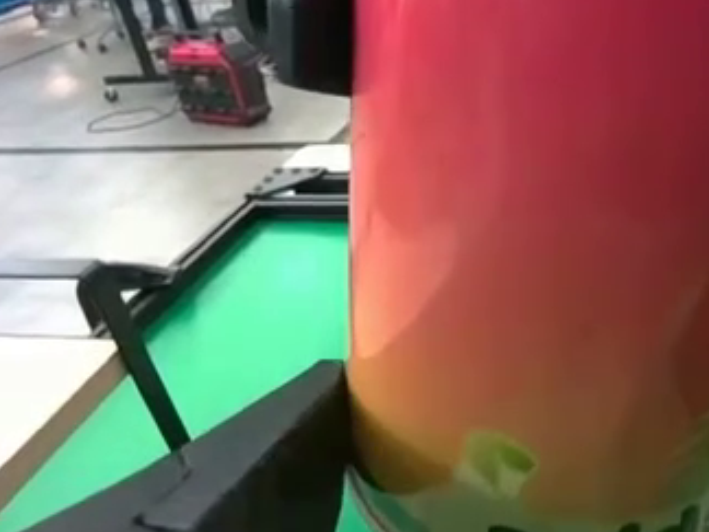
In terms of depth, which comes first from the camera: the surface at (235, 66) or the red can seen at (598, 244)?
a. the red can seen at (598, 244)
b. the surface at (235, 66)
a. the red can seen at (598, 244)
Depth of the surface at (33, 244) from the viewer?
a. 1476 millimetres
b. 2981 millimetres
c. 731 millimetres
b. 2981 millimetres
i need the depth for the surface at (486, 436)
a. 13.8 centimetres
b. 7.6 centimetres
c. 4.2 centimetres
b. 7.6 centimetres
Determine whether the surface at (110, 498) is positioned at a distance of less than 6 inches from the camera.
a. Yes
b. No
a. Yes
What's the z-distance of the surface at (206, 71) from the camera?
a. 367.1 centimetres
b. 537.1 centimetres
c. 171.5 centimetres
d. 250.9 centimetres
a. 367.1 centimetres
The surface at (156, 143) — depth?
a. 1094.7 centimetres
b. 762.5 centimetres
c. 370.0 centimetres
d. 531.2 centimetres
c. 370.0 centimetres
